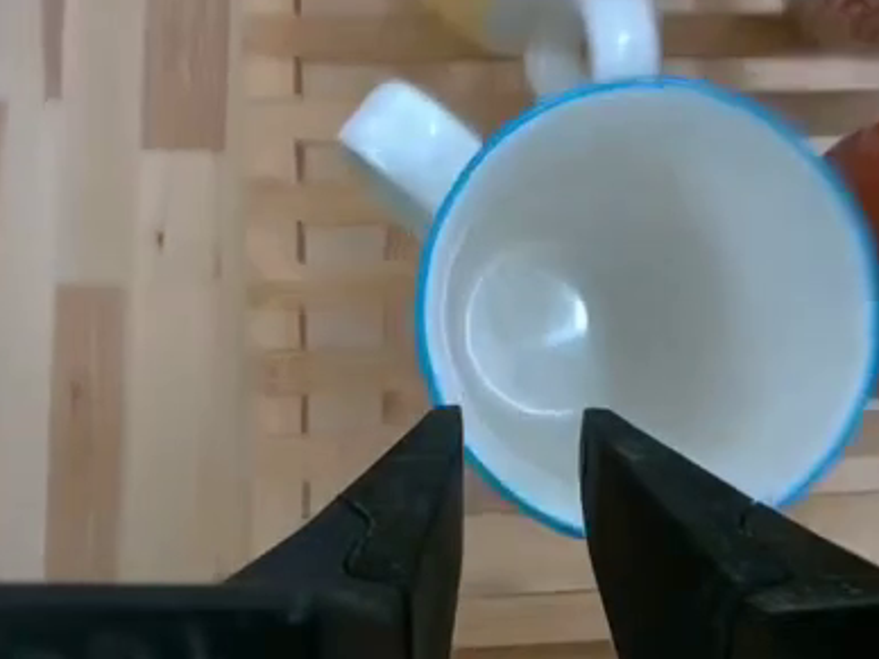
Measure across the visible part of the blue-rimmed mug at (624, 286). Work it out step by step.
Real size ≈ 8.3 cm
Endpoints: (417, 317), (872, 251)
Size in pixels = √((872 - 417)² + (317 - 251)²) = 460 px
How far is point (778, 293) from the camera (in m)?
0.149
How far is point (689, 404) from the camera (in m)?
0.164
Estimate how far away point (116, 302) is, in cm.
38.0
